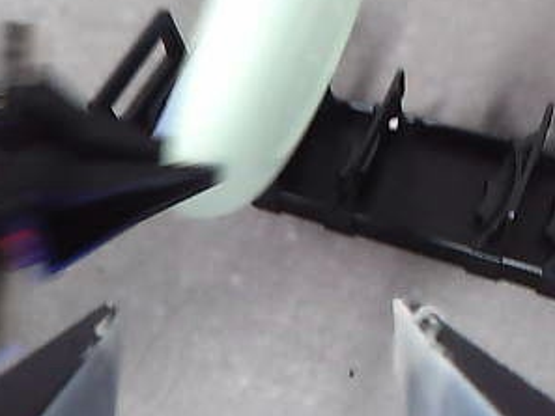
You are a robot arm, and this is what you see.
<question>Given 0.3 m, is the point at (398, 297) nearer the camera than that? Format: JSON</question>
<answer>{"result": false}</answer>
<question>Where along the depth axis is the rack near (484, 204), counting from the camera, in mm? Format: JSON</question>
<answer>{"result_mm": 630}</answer>
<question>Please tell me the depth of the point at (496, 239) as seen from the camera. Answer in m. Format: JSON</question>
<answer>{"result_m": 0.601}</answer>
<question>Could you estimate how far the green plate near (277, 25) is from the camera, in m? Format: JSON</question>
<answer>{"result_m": 0.395}</answer>
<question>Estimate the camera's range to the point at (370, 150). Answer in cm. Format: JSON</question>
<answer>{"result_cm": 65.6}</answer>
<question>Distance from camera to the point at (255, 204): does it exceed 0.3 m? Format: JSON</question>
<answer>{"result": true}</answer>
